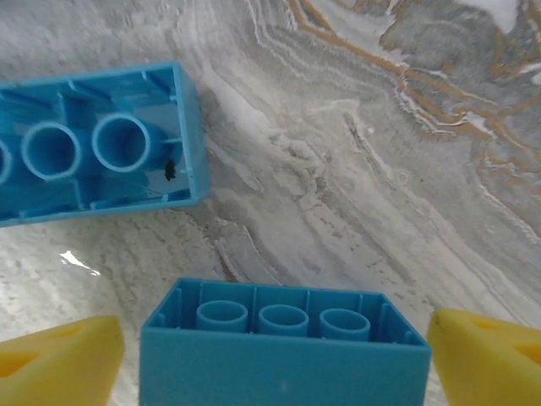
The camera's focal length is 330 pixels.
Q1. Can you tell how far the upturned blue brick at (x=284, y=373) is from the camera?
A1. 71 millimetres

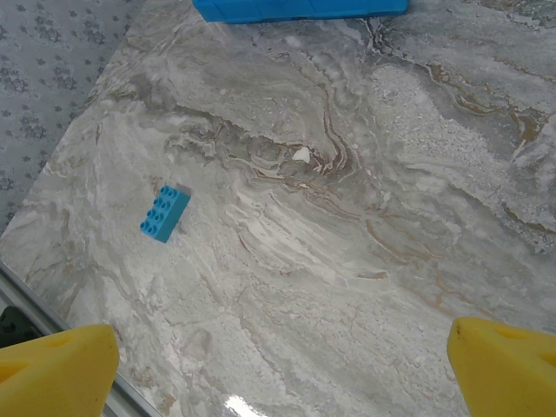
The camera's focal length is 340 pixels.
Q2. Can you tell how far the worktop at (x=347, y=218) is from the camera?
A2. 311 millimetres

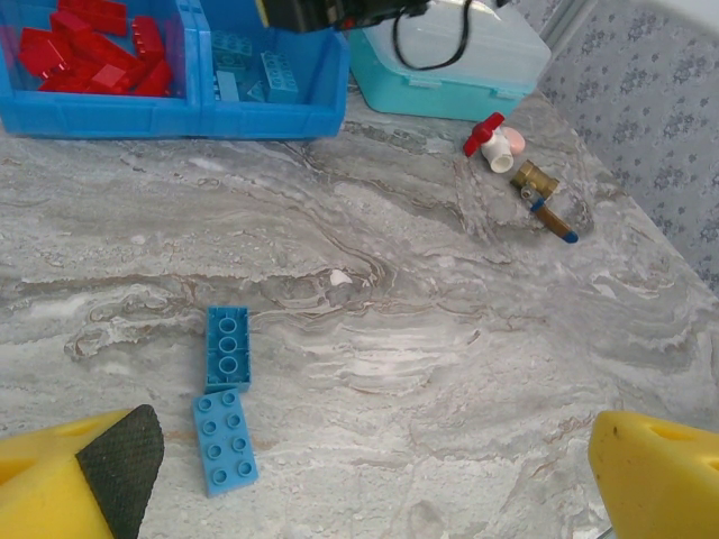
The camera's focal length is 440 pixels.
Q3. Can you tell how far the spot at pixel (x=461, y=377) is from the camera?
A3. 412 millimetres

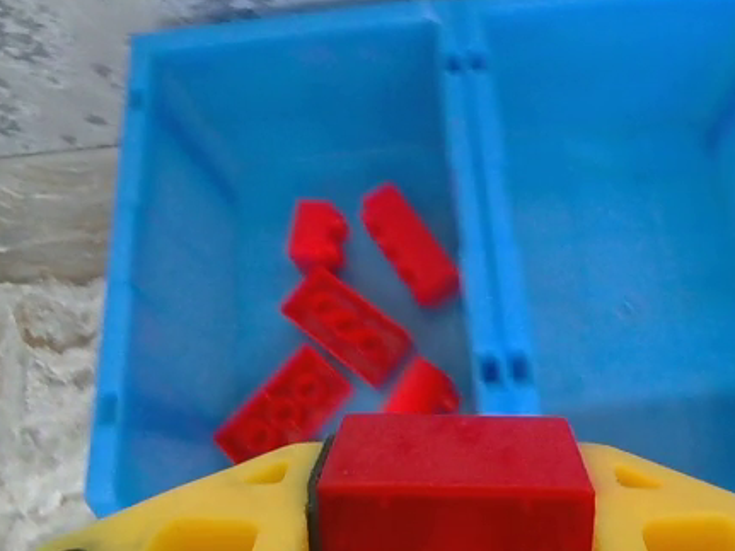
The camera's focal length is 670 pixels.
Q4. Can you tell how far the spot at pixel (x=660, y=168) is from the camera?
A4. 367 millimetres

